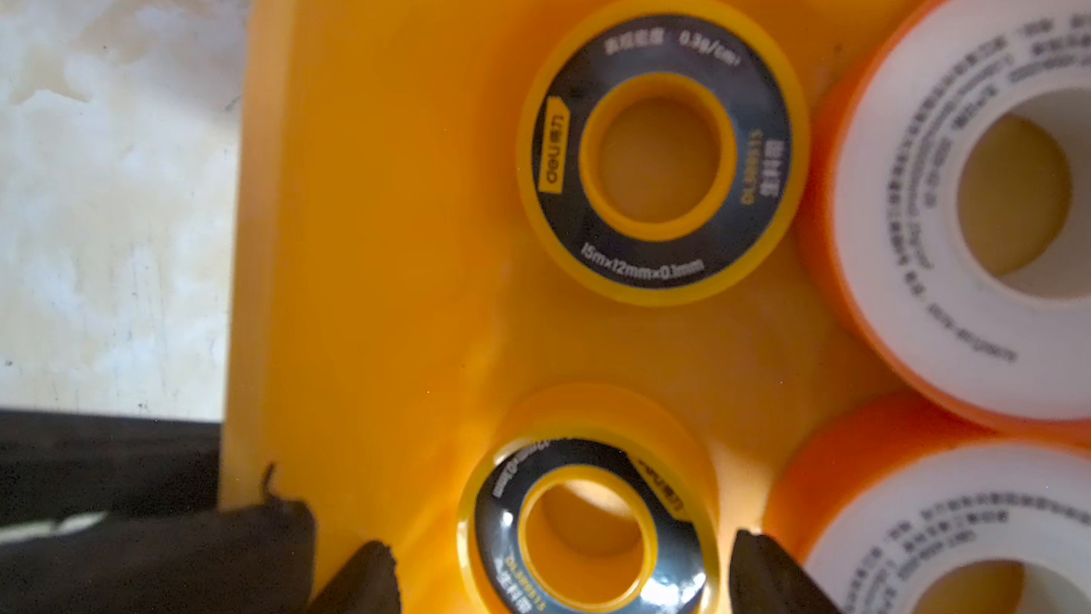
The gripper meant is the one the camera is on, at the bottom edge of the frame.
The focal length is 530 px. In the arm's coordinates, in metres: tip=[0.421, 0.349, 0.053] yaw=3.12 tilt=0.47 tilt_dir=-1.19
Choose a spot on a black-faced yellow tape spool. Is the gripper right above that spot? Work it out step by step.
Black-faced yellow tape spool: at (674, 46)
Spot straight below the gripper: (591, 506)
Gap right in the picture ~ 0.017 m
Gap up in the picture ~ 0.091 m
Picture right, in the arm's axes = (cos(yaw), sin(yaw)) = (cos(3.12), sin(3.12)) = (-1.000, 0.022)
Picture up, in the arm's axes = (-sin(yaw), cos(yaw)) = (-0.022, -1.000)
Move = gap right * picture right + gap up * picture up = 0.017 * (-1.000, 0.022) + 0.091 * (-0.022, -1.000) = (-0.019, -0.091) m
Goal = tip + move = (0.421, 0.349) + (-0.019, -0.091) = (0.402, 0.258) m
Distance to move = sqrt((-0.019)**2 + (-0.091)**2) = 0.093 m
Lined up (within 0.02 m)? 0.093 >= 0.02, so no
